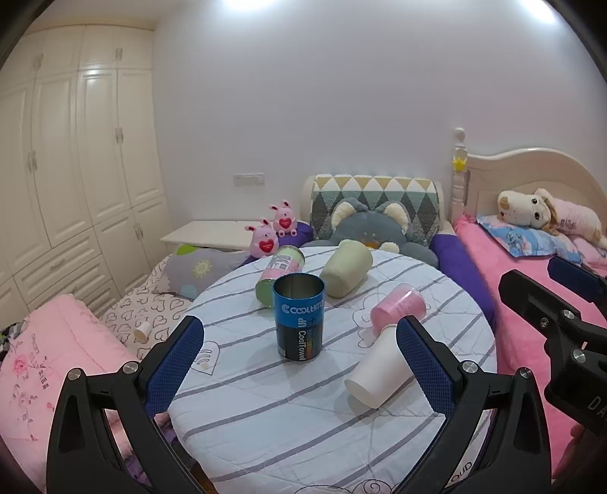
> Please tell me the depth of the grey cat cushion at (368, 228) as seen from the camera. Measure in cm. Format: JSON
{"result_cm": 95.5}
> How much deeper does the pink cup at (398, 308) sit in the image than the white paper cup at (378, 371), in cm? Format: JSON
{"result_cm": 8.4}
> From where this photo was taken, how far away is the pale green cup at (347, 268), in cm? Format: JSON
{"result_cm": 39.8}
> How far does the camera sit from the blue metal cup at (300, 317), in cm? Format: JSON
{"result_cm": 25.7}
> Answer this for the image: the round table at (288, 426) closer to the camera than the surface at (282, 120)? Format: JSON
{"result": true}
